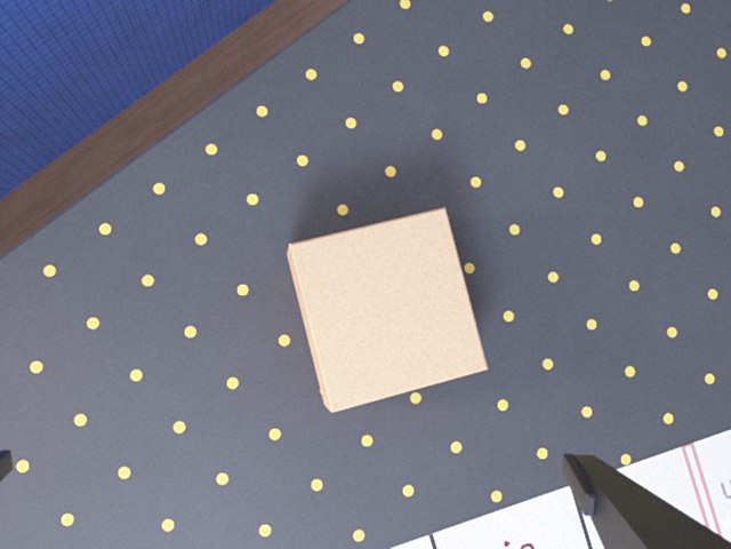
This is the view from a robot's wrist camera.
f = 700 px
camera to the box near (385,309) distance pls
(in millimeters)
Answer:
257 millimeters
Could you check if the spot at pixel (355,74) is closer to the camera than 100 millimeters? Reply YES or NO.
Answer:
NO
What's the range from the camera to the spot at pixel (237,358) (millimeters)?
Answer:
280 millimeters
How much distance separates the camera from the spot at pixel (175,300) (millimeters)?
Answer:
279 millimeters
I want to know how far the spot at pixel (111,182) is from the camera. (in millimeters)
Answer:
280 millimeters
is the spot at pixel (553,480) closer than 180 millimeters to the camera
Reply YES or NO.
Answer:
NO
